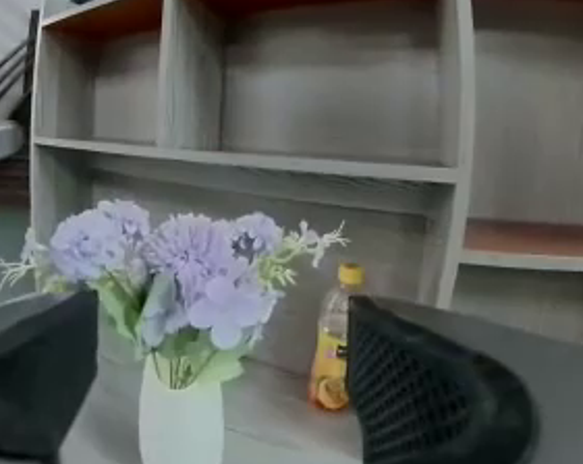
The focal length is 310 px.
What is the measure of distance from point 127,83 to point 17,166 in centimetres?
326.7

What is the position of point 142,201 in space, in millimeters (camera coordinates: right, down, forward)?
(-264, -46, 516)

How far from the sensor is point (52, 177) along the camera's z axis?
0.463m

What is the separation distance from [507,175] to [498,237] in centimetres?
9.9

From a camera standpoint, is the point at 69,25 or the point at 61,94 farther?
the point at 61,94

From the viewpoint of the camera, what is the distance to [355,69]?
1.198ft

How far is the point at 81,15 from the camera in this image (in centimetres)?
33.0

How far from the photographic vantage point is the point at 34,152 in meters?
0.413

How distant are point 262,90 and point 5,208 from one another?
312.2 centimetres

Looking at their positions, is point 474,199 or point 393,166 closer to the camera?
point 393,166

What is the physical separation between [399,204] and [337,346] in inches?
7.46

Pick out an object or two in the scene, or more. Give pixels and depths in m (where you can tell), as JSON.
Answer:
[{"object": "vase", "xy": [181, 440]}, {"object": "yellow cap", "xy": [349, 276], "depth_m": 0.392}, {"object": "flowers", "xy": [173, 268]}]

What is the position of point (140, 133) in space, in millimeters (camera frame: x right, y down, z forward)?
(-266, -168, 489)

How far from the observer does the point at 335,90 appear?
1.248 feet

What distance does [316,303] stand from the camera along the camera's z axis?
0.466 m

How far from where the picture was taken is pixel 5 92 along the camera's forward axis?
266.3 centimetres

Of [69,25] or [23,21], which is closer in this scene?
[69,25]

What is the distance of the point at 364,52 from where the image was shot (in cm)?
35.6
